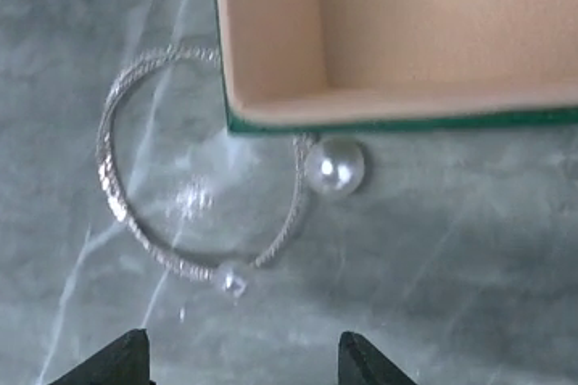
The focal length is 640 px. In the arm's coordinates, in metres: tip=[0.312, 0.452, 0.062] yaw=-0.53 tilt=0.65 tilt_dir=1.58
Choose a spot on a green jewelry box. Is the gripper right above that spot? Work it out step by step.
Green jewelry box: at (437, 7)
Where the gripper would land: (303, 288)
Gap right in the image ≈ 0.033 m
Gap up in the image ≈ 0.076 m
Image right, in the arm's axes = (cos(yaw), sin(yaw)) = (cos(-0.53), sin(-0.53)) = (0.863, -0.506)
Image up, in the arm's axes = (-sin(yaw), cos(yaw)) = (0.506, 0.863)
Move = gap right · image right + gap up · image up = 0.033 · (0.863, -0.506) + 0.076 · (0.506, 0.863) = (0.067, 0.049) m
Target = tip + move = (0.312, 0.452) + (0.067, 0.049) = (0.379, 0.501) m
Distance to move = √(0.067² + 0.049²) = 0.083 m
Lined up (within 0.02 m)? 0.083 ≥ 0.02, so no
